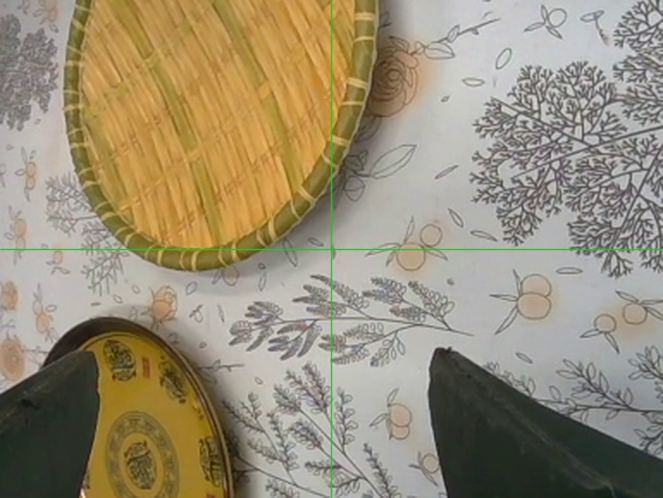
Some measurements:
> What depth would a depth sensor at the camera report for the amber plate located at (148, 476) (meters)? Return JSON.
{"answer_m": 0.326}
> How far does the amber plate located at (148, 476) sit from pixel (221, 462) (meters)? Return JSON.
{"answer_m": 0.064}
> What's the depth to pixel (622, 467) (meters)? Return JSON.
{"answer_m": 0.085}
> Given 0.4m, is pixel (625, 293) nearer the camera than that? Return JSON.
{"answer": true}
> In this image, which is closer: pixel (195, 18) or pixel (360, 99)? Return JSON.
{"answer": "pixel (360, 99)"}
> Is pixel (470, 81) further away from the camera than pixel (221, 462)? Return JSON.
{"answer": false}
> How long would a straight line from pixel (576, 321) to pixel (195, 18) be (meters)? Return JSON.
{"answer_m": 0.204}
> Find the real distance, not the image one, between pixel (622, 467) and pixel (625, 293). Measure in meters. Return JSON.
{"answer_m": 0.141}
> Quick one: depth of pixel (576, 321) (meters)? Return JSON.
{"answer_m": 0.223}
